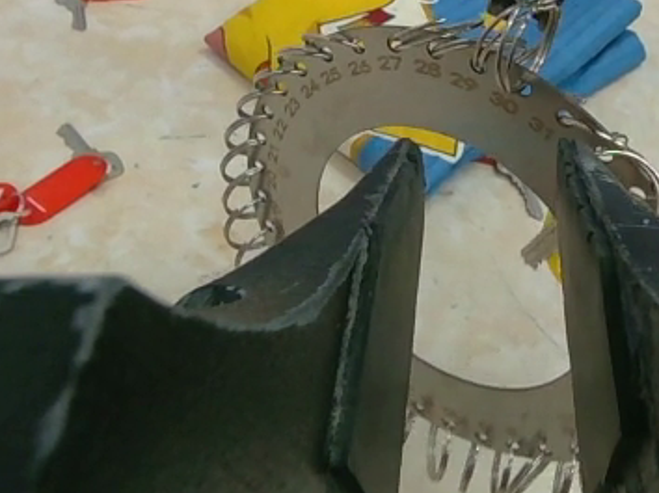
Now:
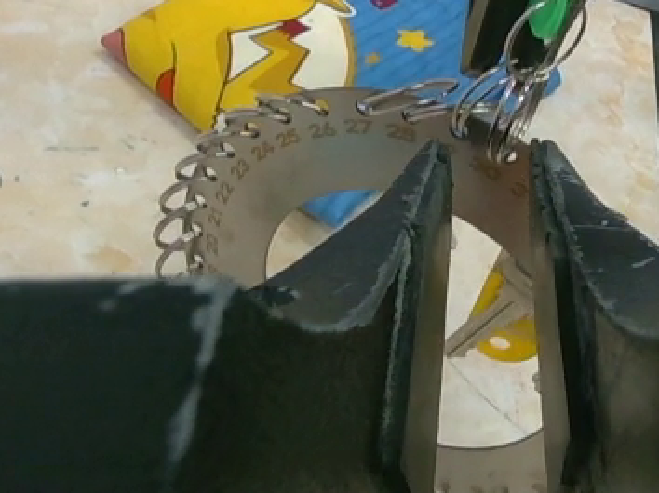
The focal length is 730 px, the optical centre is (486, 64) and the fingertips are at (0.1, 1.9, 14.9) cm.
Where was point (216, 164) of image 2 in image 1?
[273, 102]
